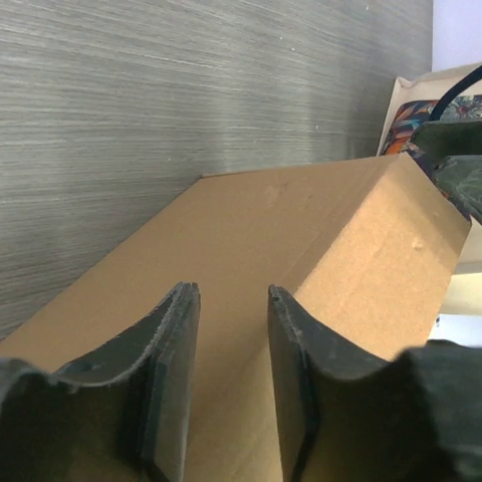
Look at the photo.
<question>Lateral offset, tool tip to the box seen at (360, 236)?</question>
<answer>right: 6.0 cm</answer>
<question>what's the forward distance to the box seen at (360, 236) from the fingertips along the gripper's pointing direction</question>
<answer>approximately 3.7 cm</answer>
